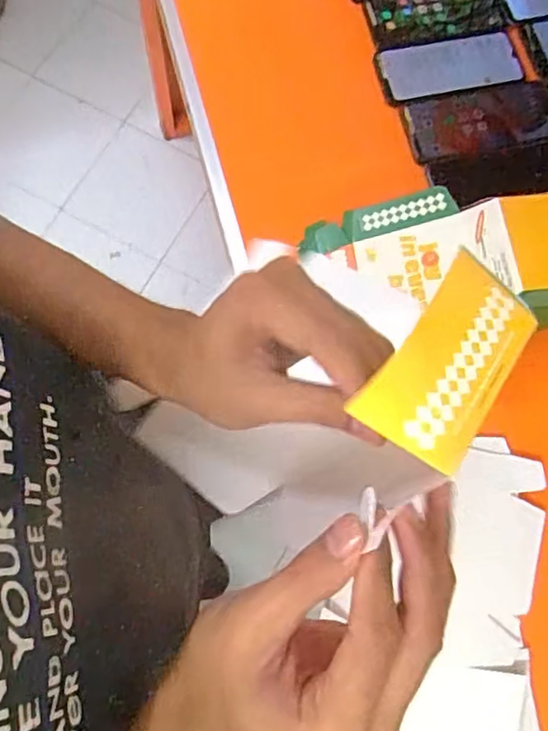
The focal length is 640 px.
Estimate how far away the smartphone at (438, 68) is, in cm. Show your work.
Opposite edges: (380, 79), (514, 54)
Actual span across the line of sight ~ 15.7 cm
Span in pixels = sqrt((514 - 380)**2 + (79 - 54)**2) = 136 px
Depth = focal length * actual span / span in pixels = 640 * 15.7 / 136 = 73.9 cm
